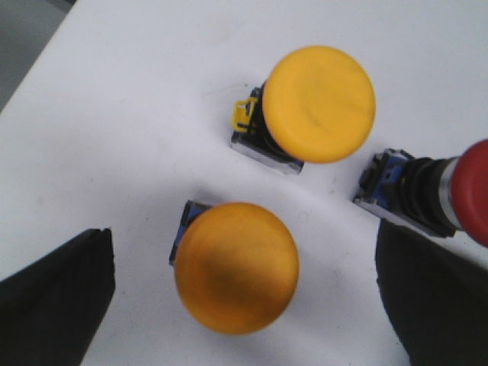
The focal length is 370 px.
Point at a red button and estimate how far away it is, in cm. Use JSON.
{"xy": [451, 194], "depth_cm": 13.2}
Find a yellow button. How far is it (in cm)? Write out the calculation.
Location: (235, 266)
Edges: (232, 334), (236, 203)
Size in pixels = √((236 − 232)² + (334 − 203)²) = 131 px
Physical size ≈ 3.9 cm
Depth = focal length × physical size / size in pixels = 370 × 3.9 / 131 = 11.0 cm
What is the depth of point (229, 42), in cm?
19.7
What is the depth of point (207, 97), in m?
0.193
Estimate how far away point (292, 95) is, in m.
0.121
